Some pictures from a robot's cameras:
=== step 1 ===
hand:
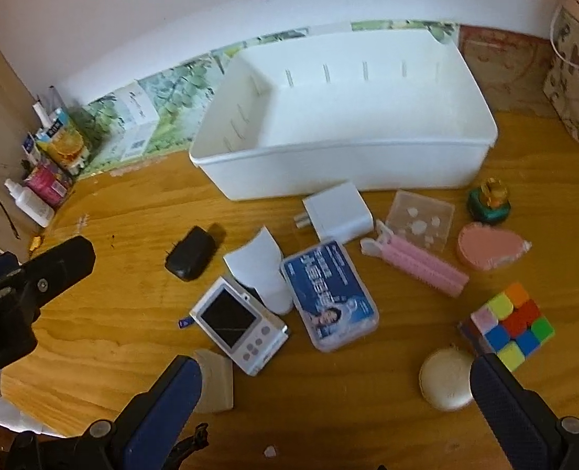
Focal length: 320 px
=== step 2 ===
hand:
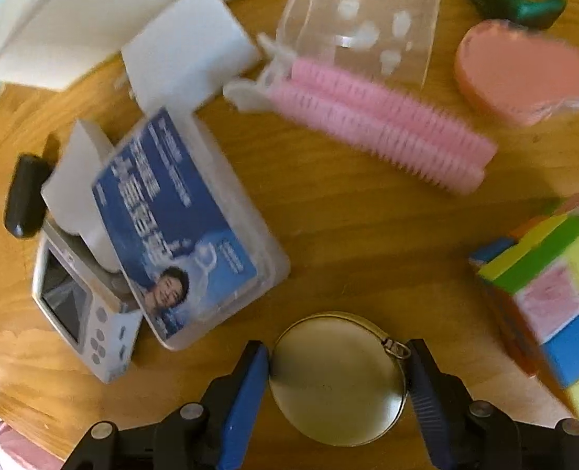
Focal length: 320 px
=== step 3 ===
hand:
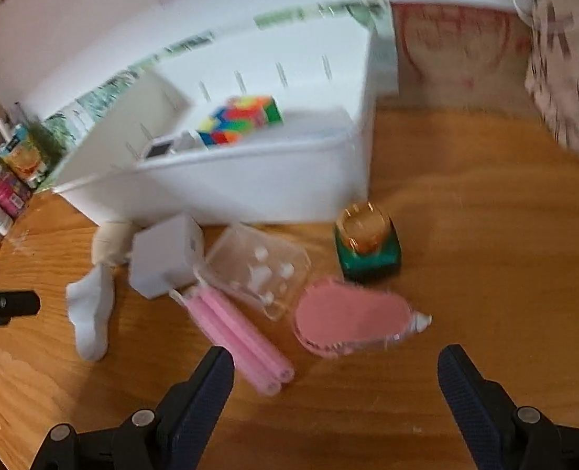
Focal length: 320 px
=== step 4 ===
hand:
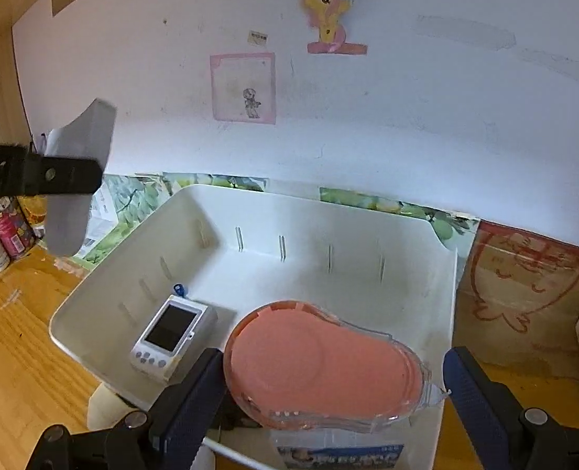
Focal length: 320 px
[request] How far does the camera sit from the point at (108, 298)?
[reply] Roughly 29 centimeters.
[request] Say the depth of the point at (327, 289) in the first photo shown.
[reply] I'd say 27 centimeters.
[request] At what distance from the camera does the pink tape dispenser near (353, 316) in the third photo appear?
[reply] Depth: 18 centimeters.
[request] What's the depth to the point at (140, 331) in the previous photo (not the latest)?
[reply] The camera is 24 centimeters from the point at (140, 331) in the previous photo (not the latest).
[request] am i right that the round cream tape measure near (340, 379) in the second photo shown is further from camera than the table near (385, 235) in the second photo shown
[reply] no
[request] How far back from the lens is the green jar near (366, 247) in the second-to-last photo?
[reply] It's roughly 18 centimeters from the lens.
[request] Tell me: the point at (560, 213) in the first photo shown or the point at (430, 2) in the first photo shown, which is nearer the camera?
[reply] I'd say the point at (560, 213) in the first photo shown.
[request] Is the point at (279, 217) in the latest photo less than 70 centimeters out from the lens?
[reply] yes
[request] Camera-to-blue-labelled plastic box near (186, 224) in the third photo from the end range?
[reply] It's about 11 centimeters away.
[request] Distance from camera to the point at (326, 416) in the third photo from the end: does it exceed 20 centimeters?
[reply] no
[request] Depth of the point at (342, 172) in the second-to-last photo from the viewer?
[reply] 19 centimeters or so.
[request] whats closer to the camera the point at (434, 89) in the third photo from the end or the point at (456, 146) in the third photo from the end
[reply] I'd say the point at (456, 146) in the third photo from the end.
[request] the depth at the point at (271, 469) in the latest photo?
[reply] Somewhere near 13 centimeters.
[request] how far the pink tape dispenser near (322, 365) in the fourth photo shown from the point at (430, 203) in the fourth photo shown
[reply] About 22 centimeters.
